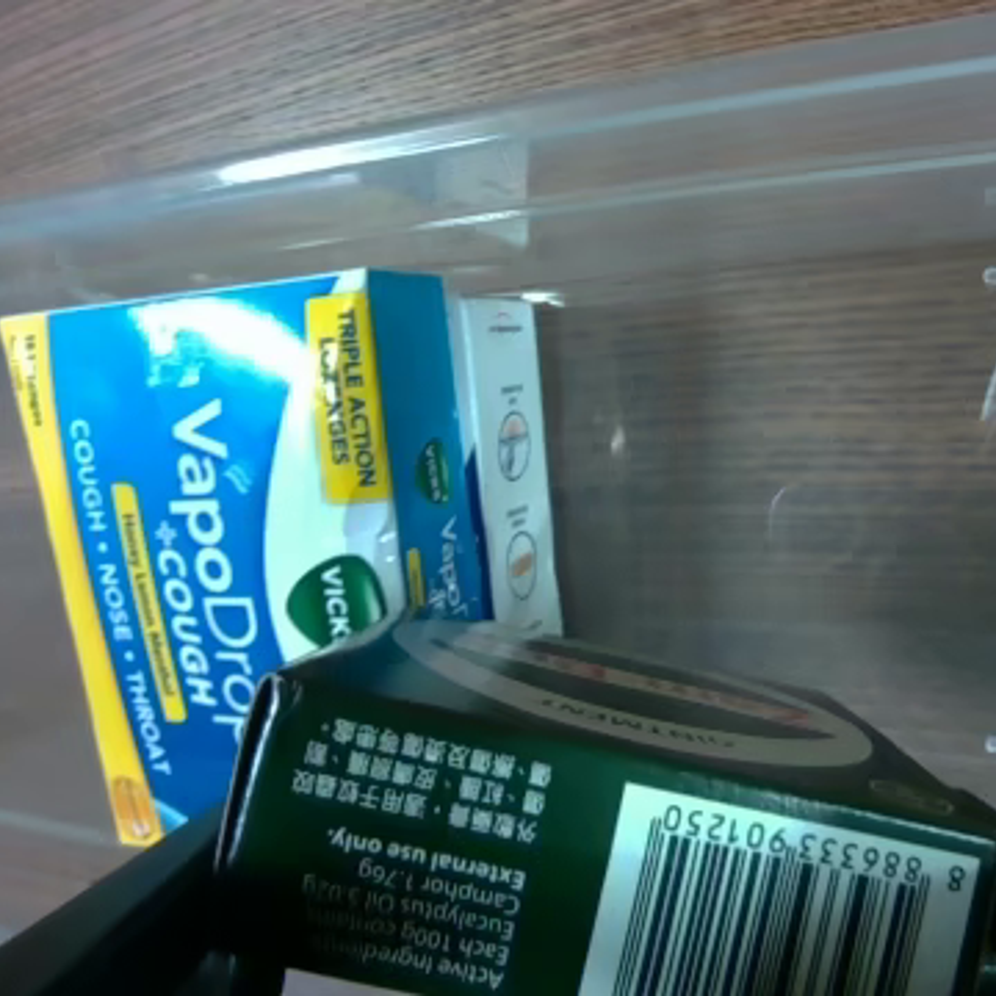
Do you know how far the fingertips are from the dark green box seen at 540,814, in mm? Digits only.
22
